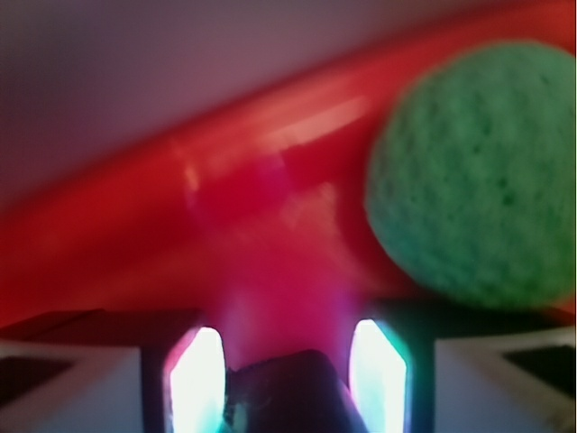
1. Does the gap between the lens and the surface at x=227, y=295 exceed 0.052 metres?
Yes
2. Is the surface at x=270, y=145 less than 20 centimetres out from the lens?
Yes
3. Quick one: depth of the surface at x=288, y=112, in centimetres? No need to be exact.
Approximately 8 centimetres.
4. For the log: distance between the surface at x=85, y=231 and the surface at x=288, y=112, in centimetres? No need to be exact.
They're about 7 centimetres apart.
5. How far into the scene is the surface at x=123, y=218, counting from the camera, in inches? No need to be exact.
Somewhere near 3 inches.
